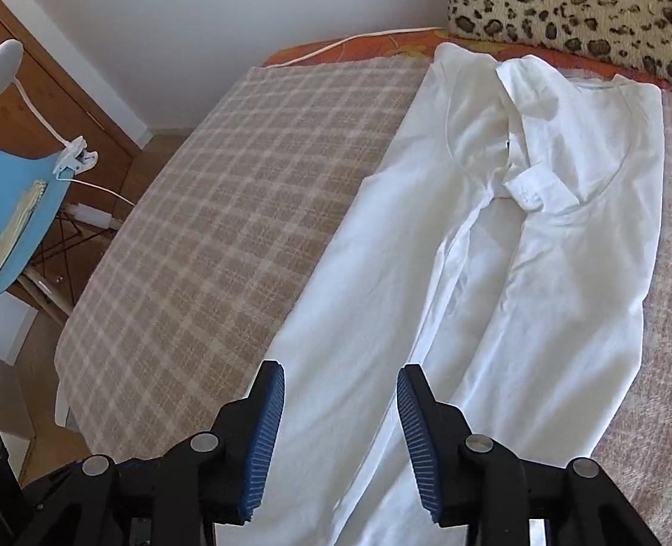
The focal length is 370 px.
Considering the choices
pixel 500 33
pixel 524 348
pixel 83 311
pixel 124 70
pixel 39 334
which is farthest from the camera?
pixel 39 334

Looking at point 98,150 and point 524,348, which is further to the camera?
point 98,150

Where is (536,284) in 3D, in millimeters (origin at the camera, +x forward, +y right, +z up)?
(193, 116, -7)

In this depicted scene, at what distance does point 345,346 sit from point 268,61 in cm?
54.9

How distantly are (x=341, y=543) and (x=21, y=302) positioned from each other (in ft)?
5.977

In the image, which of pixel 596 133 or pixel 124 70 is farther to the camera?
pixel 124 70

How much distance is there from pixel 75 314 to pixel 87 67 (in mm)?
1398

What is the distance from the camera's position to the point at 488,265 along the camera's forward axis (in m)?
0.219

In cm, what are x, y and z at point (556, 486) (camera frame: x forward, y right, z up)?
(6.4, 5.1, -4.9)

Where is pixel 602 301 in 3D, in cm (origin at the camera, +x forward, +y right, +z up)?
(17.2, 15.2, -1.6)

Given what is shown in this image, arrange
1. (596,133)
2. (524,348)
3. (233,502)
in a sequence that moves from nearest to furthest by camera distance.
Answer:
(233,502), (524,348), (596,133)

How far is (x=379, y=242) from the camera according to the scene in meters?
0.259

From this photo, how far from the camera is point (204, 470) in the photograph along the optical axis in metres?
0.068

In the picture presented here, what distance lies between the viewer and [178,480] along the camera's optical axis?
61 mm

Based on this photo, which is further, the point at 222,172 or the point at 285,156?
the point at 222,172

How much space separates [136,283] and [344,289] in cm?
26.8

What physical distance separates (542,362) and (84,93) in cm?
180.1

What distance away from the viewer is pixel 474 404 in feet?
0.606

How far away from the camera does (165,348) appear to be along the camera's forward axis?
307mm

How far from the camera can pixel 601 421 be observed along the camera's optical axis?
0.148 metres

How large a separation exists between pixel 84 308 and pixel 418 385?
0.491 metres

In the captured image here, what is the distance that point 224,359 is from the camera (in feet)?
0.892

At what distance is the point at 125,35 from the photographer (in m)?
0.876
